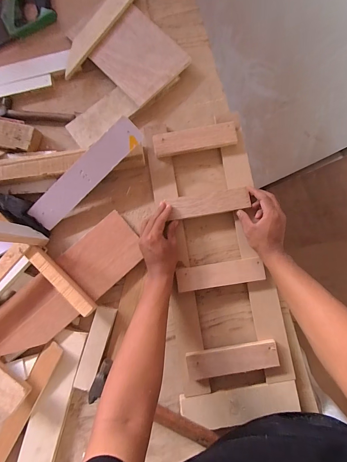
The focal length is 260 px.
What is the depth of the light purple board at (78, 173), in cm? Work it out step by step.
Edge pixels: (37, 222), (135, 125)
True size ≈ 29.8 cm
Apparent size = sqrt((135 - 37)^2 + (222 - 125)^2) = 138 px
Depth = focal length * true size / apparent size = 260 * 29.8 / 138 = 56.1 cm
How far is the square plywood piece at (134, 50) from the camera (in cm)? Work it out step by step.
Edge pixels: (112, 28), (169, 84)
True size ≈ 19.1 cm
Apparent size = sqrt((169 - 112)^2 + (84 - 28)^2) = 80 px
Depth = focal length * true size / apparent size = 260 * 19.1 / 80 = 62.1 cm
